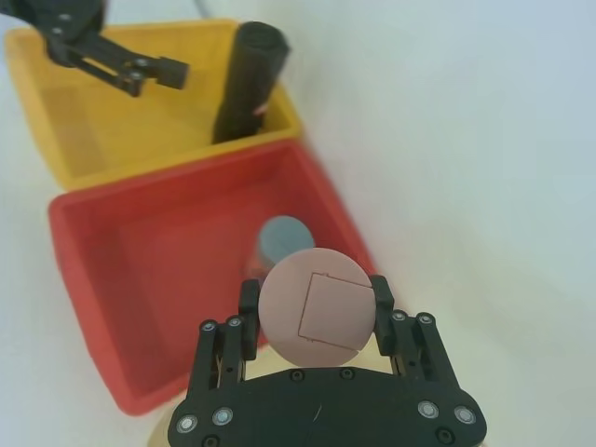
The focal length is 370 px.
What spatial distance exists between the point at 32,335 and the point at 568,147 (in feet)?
1.34

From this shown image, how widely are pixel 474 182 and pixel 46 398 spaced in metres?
0.37

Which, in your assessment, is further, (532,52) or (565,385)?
(565,385)

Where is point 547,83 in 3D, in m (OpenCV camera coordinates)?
(0.136, -0.077, 0.199)

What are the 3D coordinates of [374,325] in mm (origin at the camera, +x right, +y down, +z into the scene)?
(32, 44, 157)

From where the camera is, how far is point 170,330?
0.34 m

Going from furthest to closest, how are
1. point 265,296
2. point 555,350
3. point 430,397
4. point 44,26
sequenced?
1. point 555,350
2. point 44,26
3. point 265,296
4. point 430,397

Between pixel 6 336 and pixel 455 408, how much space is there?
1.139 feet

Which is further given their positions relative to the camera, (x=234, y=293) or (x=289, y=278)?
(x=234, y=293)

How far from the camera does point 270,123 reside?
40.8 cm

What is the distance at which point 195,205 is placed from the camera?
15.39 inches

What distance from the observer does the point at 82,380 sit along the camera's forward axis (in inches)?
11.87

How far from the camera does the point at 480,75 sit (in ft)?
0.76

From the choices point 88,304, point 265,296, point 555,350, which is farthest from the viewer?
point 88,304

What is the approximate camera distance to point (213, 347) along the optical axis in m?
0.14

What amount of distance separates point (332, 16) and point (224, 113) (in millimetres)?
136

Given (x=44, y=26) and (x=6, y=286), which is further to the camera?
(x=6, y=286)

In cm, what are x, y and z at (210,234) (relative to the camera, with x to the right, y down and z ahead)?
(-9.3, 1.2, 38.5)

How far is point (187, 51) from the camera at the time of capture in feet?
1.42

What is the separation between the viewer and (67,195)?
0.29 m

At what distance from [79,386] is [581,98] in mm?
400

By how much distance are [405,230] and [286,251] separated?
109mm

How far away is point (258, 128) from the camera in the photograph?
0.38m
